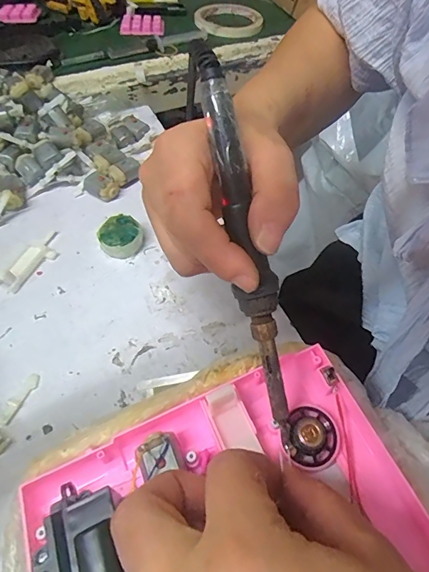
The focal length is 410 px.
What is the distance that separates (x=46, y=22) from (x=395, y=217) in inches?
21.59

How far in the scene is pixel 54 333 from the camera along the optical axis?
0.966 ft

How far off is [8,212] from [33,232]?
0.099 feet

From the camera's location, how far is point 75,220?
35.0cm

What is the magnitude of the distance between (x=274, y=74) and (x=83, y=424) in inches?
10.35

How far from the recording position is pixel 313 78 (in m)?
0.294

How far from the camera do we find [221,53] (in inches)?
19.14

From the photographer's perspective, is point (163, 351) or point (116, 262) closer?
point (163, 351)

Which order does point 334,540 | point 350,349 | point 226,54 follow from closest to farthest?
point 334,540 → point 350,349 → point 226,54

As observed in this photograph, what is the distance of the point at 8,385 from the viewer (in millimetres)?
273

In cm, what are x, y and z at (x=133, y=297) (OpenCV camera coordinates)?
(-5.9, 0.7, 31.0)

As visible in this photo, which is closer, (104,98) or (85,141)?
(85,141)

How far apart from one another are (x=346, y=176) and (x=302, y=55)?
0.440m

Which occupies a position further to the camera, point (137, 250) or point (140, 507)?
point (137, 250)

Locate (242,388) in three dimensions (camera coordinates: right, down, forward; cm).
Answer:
(1.6, 5.5, 23.6)

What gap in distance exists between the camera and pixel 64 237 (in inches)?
13.38

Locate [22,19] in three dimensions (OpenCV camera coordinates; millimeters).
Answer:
(-262, -364, 536)

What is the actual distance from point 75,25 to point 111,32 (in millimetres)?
51

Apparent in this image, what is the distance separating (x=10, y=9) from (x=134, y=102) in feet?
0.850

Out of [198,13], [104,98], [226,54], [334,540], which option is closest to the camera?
[334,540]

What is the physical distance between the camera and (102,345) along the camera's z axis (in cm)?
28.9

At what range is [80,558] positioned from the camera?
16.9 centimetres

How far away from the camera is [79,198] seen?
0.364 metres
